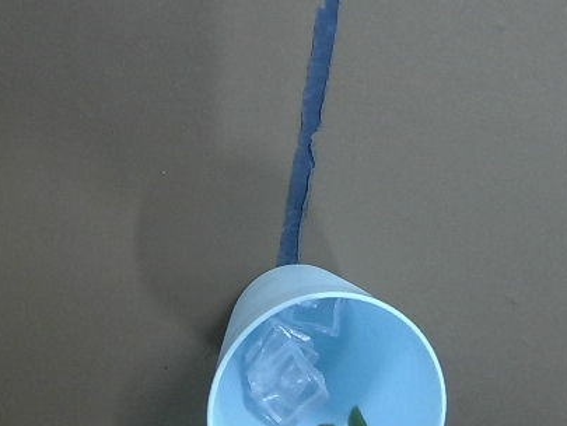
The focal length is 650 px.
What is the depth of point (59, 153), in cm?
26.7
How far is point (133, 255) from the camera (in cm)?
27.4
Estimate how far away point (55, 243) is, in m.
0.269
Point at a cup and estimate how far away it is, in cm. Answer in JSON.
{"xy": [380, 366], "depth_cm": 25.5}
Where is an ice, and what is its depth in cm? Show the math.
Position in the image: (286, 383)
Edge pixels: (253, 340), (311, 407)
Size in pixels = sqrt((311 - 253)^2 + (407 - 340)^2) = 89 px
Physical size ≈ 3.6 cm
Distance from the camera = focal length * physical size / size in pixels = 650 * 3.6 / 89 = 26.3 cm
